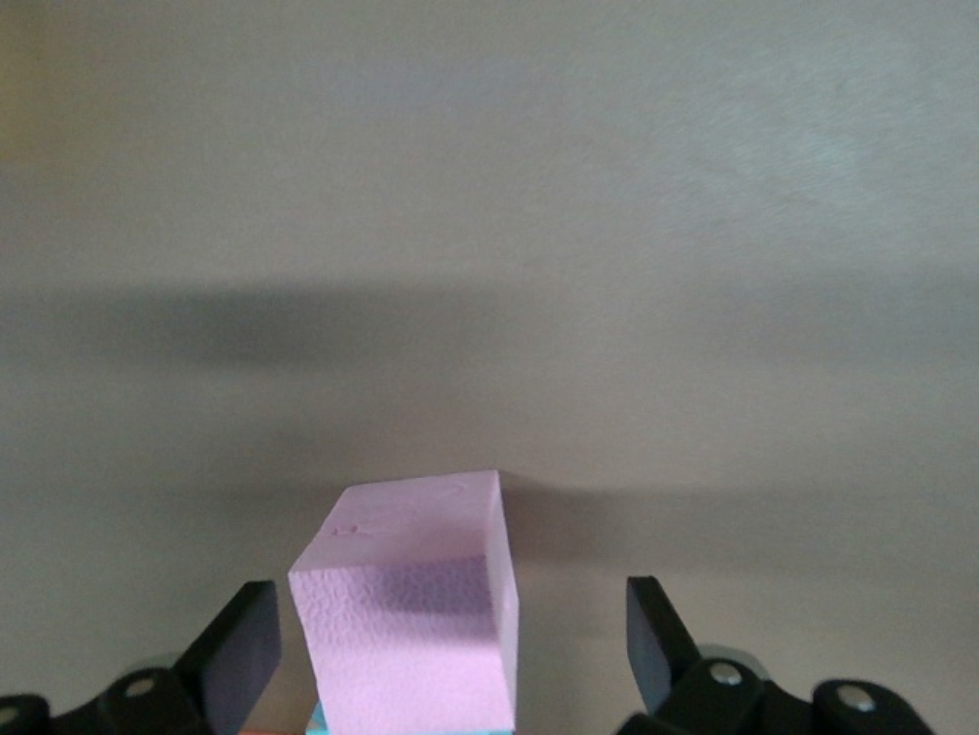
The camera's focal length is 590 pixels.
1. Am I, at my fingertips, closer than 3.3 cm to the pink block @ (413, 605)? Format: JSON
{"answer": true}
